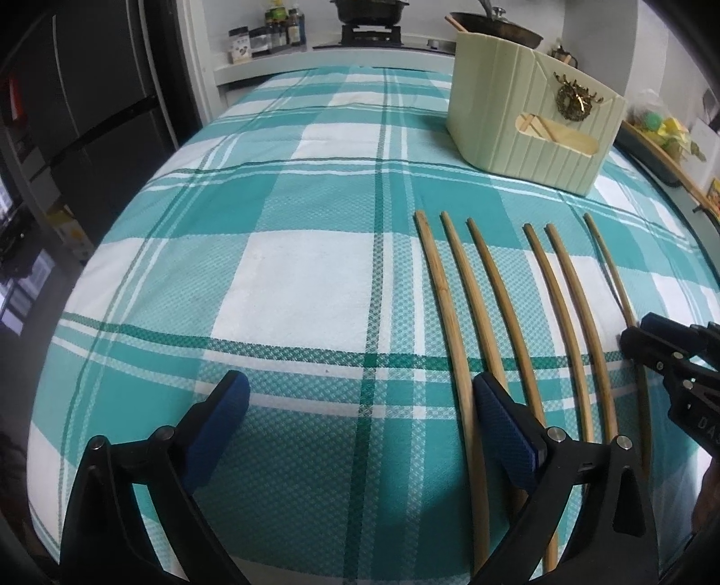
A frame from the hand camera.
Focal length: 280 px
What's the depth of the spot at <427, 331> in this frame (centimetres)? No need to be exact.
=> 12 cm
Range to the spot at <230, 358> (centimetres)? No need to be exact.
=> 12 cm
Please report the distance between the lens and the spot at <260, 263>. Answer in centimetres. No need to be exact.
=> 15 cm
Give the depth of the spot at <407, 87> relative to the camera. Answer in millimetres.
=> 377 mm
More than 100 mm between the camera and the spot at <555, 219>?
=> yes
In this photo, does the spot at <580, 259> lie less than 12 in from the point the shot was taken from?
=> yes
